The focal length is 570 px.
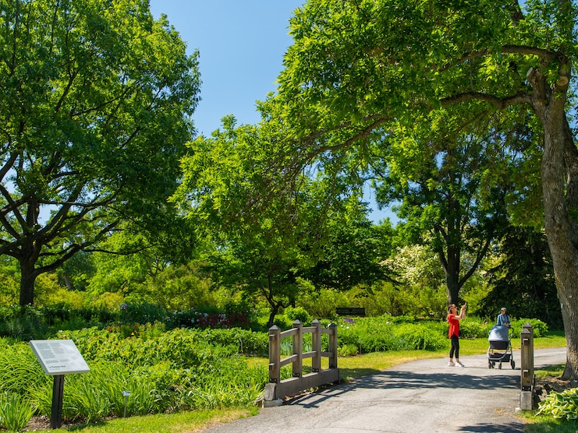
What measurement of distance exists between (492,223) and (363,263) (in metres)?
8.59

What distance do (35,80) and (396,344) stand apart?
47.4 ft

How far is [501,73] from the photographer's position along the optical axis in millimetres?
12606

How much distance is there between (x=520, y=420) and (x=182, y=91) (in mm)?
18857

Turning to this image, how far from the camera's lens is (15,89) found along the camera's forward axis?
18034 millimetres

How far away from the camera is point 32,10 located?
20.2 meters

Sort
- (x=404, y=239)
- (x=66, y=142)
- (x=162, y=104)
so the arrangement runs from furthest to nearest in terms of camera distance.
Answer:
(x=404, y=239) > (x=162, y=104) > (x=66, y=142)

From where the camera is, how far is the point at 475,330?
2575cm

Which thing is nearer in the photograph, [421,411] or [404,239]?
[421,411]

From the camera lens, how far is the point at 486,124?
14.7 metres

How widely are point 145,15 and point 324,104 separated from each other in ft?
56.9

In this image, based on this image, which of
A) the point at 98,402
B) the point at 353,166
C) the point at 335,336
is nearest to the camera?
the point at 98,402

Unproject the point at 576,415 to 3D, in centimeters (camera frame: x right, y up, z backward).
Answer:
(404, -280, -785)

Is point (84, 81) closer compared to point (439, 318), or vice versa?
point (84, 81)

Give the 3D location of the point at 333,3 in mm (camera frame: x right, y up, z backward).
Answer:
(753, 3597, -9646)

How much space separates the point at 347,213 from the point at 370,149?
1.77 meters

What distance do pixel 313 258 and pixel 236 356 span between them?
13.0 ft

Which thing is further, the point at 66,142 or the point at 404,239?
the point at 404,239

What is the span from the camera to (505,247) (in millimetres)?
32541

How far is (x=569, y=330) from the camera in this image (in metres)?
10.4

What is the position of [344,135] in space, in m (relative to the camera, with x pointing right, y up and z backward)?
(1.26, 1.83, -12.97)

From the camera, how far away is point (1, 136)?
1958cm

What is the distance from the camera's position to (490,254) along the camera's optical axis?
35.9m
